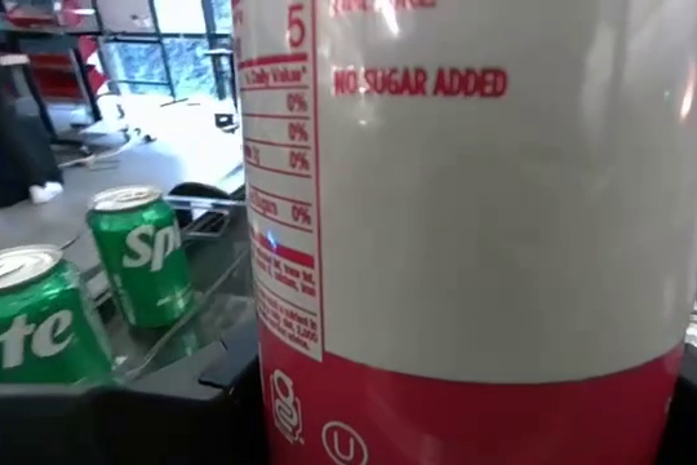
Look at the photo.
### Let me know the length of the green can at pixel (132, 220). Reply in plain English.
The span of the green can at pixel (132, 220) along its longest direction is 129 mm.

